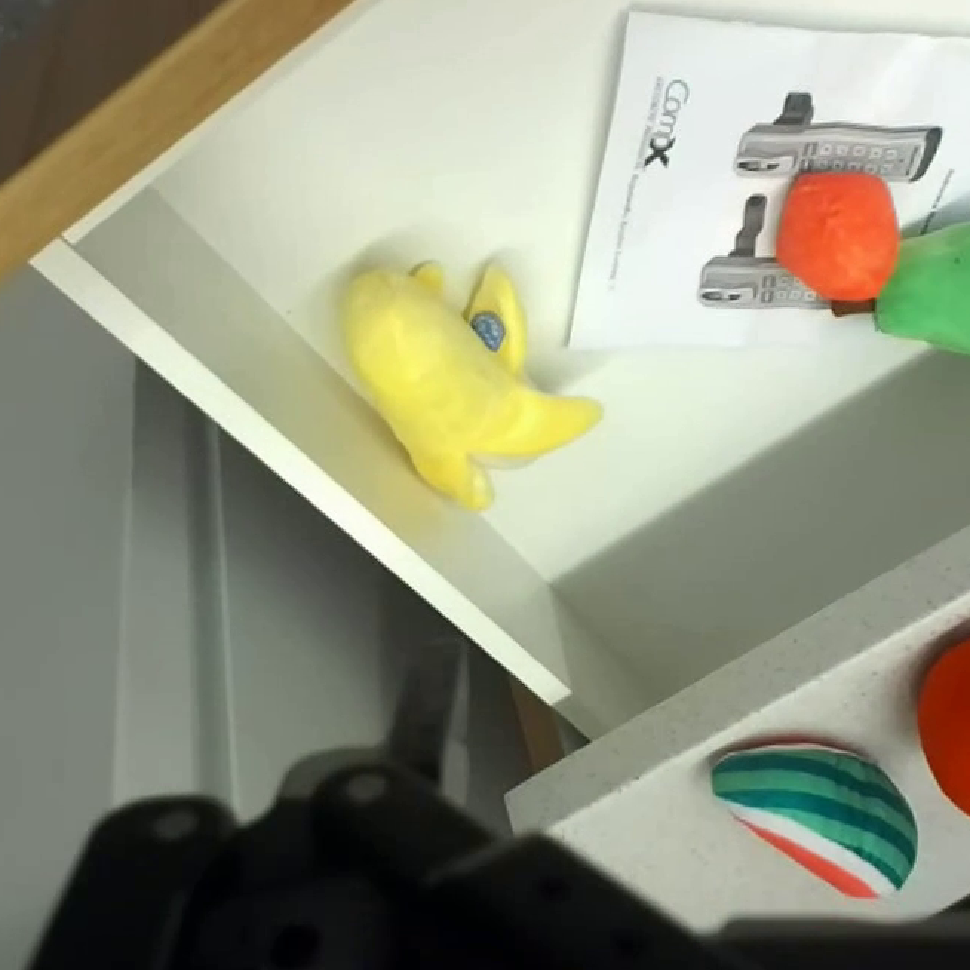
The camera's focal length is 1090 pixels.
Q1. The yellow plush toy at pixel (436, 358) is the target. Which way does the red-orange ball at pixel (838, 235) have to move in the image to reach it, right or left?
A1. Left.

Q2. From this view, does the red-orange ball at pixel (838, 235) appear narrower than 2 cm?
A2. No.

